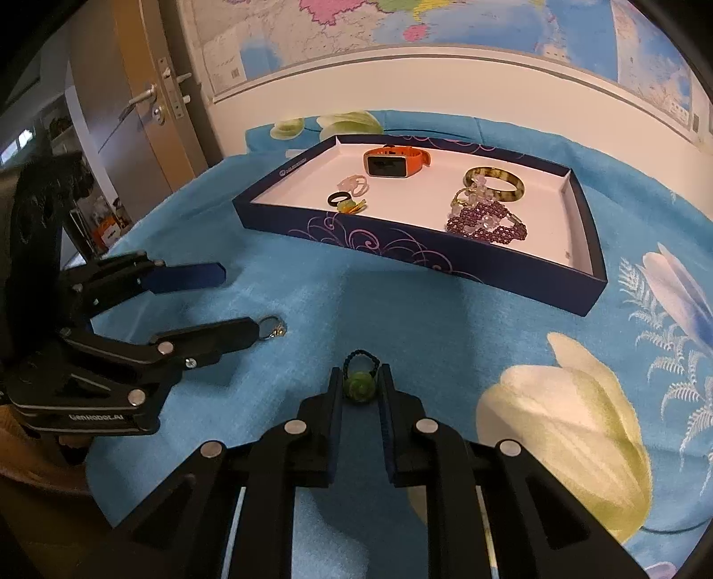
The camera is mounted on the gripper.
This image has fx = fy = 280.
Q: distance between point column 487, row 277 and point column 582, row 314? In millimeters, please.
68 mm

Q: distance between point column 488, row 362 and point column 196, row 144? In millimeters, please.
670 mm

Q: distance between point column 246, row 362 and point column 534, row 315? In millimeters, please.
171 mm

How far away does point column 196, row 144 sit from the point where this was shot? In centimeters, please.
45.5 cm

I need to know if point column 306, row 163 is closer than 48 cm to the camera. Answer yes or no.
yes

